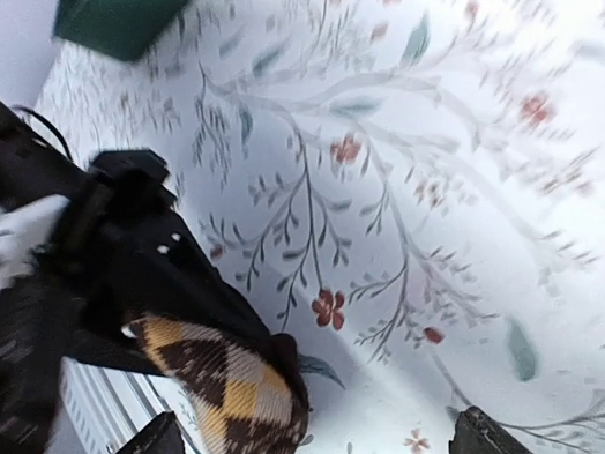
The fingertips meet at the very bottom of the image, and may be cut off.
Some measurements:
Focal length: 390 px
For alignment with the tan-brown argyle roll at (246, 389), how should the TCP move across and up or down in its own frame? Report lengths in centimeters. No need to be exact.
left 3 cm; down 2 cm
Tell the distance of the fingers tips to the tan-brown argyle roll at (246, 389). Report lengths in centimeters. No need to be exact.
~5 cm
